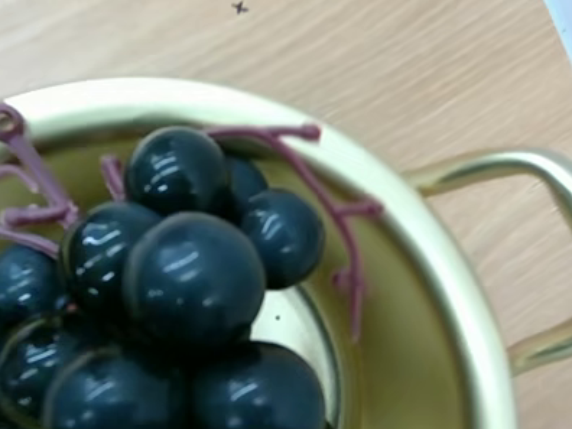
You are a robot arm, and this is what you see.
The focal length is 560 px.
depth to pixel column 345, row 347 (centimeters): 18
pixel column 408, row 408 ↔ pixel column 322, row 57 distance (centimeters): 13
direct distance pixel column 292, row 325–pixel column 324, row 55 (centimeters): 10
